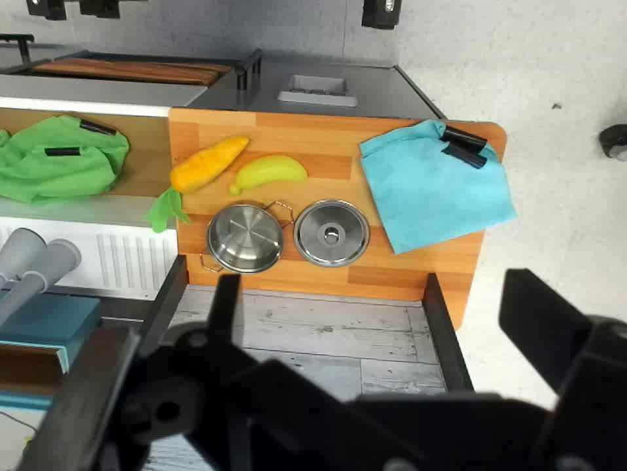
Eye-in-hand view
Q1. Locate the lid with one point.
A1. <330, 233>

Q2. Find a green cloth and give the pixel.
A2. <51, 160>

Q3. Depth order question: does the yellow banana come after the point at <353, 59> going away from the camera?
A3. nope

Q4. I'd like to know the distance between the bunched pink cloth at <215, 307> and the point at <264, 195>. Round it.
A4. not in the image

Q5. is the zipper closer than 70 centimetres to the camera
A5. can't see any zipper

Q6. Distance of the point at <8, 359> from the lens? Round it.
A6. 61 centimetres

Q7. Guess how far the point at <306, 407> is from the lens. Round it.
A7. 8 centimetres

